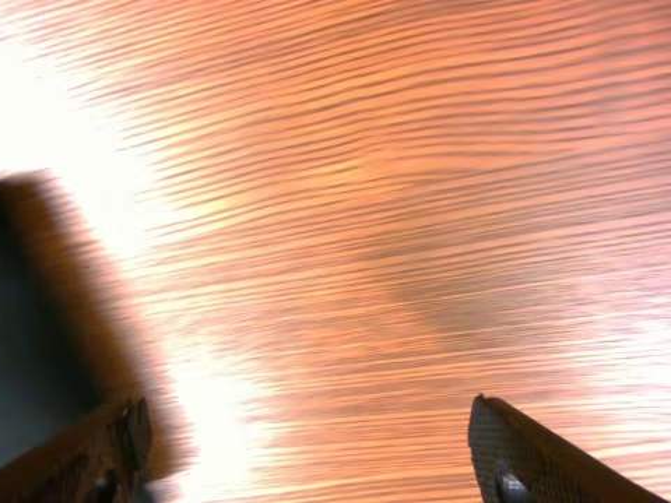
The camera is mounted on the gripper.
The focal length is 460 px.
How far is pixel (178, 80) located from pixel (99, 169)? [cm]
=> 4.3
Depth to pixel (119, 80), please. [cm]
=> 14.7
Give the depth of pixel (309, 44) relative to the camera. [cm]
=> 14.2
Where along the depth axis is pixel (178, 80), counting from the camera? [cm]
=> 14.6
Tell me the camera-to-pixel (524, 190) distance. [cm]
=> 15.4
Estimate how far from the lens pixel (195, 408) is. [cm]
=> 18.5
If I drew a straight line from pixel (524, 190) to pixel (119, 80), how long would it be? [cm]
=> 14.0
